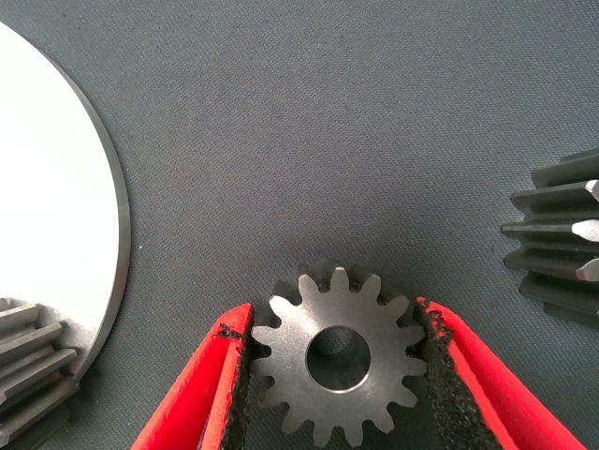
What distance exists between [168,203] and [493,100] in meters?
0.100

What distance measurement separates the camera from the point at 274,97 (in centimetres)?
10.6

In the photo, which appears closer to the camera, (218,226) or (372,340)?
(372,340)

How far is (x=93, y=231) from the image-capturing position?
0.097 meters

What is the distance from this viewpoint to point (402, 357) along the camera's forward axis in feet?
0.269

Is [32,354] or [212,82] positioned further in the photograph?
[212,82]

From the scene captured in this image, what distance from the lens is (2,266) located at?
9.5 cm

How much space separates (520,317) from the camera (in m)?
0.104

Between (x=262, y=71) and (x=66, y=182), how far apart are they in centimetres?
6.3

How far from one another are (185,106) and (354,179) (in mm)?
54

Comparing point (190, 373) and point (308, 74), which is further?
point (308, 74)

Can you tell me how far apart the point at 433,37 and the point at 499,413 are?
0.100 metres

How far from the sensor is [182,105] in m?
0.105

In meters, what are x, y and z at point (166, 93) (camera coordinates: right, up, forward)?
(-0.041, 0.037, 0.105)

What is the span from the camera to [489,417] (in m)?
0.062

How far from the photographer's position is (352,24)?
0.108 m

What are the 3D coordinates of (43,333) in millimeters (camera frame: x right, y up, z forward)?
(-64, -28, 87)

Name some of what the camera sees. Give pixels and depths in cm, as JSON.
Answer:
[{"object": "smaller gear", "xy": [336, 355], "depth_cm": 9.3}, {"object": "larger gear", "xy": [562, 234], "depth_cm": 8.2}]
